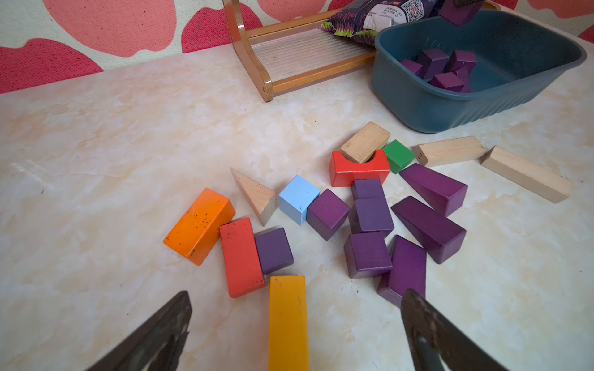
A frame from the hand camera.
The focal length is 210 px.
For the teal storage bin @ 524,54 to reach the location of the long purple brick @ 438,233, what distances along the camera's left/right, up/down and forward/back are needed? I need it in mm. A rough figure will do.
left by 199 mm; down by 214 mm; back by 107 mm
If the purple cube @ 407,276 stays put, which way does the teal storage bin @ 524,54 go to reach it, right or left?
left
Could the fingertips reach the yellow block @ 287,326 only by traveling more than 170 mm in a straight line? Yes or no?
no
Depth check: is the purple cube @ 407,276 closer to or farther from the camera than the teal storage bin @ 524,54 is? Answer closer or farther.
closer
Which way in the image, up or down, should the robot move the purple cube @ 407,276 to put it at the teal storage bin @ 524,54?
up
